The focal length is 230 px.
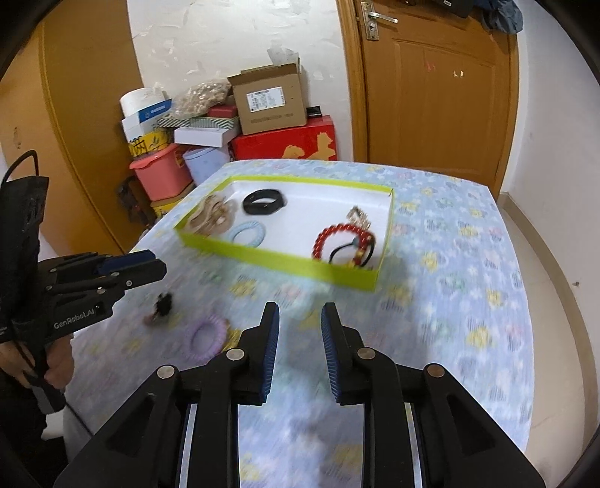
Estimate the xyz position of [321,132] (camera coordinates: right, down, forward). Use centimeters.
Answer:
(8.4, -44.2, 76.9)

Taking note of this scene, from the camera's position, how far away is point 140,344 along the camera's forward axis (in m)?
0.20

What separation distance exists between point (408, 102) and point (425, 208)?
757 millimetres

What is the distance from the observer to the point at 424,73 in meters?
0.62

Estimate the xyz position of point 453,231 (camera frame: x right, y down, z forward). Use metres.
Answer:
(0.204, -0.027, 0.255)

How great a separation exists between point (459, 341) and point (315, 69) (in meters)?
0.99

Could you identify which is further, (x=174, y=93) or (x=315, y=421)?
(x=174, y=93)

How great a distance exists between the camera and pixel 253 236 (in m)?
0.30

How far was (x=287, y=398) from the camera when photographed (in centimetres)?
15.8

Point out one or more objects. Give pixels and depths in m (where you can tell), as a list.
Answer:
- green-rimmed tray (278, 259): 0.238 m
- floor (539, 281)
- purple coil hair tie (206, 337)

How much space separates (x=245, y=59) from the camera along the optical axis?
27.09 inches

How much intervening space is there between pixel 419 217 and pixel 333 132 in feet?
2.05

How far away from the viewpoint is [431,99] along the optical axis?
69.7cm

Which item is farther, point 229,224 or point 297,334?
point 229,224

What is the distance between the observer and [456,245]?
0.24m

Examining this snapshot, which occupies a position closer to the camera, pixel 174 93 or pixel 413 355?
pixel 413 355

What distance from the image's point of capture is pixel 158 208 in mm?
856

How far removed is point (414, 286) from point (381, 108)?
86.7 centimetres
